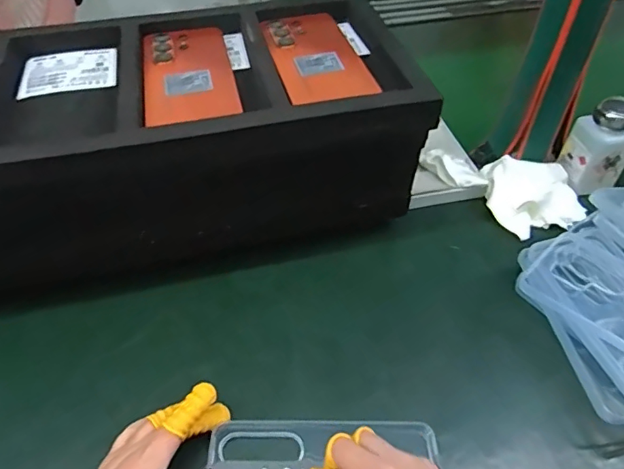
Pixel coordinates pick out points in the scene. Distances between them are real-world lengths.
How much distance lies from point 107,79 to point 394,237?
319 mm

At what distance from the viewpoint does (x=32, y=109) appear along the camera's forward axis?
1.417 ft

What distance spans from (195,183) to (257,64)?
0.140 metres

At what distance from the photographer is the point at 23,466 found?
0.395m

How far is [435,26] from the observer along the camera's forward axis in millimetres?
935

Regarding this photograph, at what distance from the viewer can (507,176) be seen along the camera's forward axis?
0.563 meters

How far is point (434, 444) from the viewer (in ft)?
1.281

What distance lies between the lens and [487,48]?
2.940 ft

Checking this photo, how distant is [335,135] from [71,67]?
10.61 inches

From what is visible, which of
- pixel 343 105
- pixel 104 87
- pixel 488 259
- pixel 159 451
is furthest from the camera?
pixel 488 259

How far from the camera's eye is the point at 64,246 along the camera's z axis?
0.445 metres

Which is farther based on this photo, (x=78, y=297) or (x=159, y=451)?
(x=78, y=297)

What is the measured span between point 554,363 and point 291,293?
24.3cm

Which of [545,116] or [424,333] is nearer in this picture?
[424,333]

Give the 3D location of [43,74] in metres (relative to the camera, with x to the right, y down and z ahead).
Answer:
(-0.249, -0.148, 0.468)

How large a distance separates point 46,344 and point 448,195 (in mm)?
434

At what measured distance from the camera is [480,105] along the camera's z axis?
2.969 feet

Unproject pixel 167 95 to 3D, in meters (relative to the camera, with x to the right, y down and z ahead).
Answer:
(-0.123, -0.117, 0.427)

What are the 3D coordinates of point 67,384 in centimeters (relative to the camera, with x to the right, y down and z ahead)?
(-21.1, 12.9, 43.6)

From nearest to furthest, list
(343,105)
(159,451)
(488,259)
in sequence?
(159,451), (343,105), (488,259)

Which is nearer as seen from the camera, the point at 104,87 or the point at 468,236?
the point at 104,87

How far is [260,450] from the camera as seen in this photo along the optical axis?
39.0 centimetres
